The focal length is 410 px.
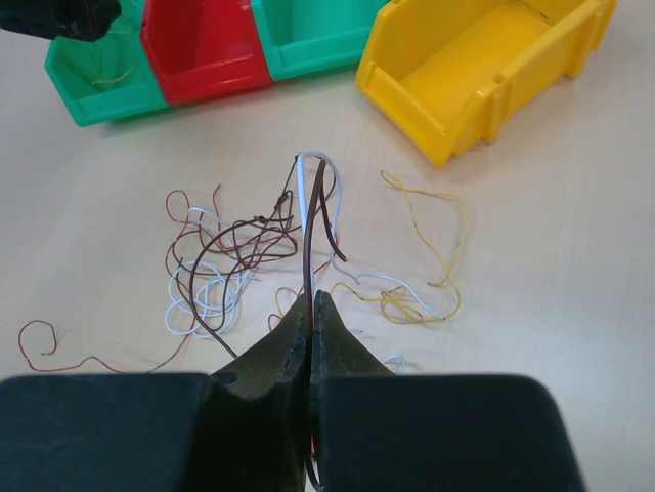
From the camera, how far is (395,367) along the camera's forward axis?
30.7cm

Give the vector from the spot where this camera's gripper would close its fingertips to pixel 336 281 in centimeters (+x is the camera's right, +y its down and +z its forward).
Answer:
(1.1, 0.8, 19.2)

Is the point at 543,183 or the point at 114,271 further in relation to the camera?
the point at 114,271

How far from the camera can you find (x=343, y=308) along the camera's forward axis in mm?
332

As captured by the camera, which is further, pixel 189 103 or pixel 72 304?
pixel 189 103

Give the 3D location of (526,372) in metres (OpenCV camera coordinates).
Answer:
(0.138, 0.086, 0.280)

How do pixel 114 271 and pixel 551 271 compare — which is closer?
pixel 551 271

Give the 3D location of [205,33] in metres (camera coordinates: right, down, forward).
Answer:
(-0.149, -0.258, 0.479)

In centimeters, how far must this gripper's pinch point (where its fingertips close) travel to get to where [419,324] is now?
18.2

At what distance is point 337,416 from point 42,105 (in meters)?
0.665

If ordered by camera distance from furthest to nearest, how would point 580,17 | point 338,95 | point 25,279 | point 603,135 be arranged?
point 25,279
point 338,95
point 603,135
point 580,17

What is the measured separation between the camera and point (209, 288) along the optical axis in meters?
0.373

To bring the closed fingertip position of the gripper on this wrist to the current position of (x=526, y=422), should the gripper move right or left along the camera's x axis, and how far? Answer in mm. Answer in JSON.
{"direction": "right", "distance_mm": 21}

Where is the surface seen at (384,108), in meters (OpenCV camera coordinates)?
(0.047, -0.120, 0.345)

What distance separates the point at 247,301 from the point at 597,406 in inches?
10.73

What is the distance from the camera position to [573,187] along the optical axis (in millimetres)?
309

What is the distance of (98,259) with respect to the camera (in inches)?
16.62

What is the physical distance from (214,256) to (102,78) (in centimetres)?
28.4

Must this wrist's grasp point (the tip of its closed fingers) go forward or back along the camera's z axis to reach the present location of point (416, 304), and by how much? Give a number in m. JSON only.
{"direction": "forward", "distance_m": 0.167}

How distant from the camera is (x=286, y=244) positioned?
1.198ft

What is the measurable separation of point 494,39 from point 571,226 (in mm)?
187

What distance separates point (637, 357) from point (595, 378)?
0.030m

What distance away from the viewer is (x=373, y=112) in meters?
0.382

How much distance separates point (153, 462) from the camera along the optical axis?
1.17 inches

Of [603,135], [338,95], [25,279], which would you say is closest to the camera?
[603,135]

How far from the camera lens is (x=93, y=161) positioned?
471 millimetres

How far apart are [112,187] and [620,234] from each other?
1.592 feet
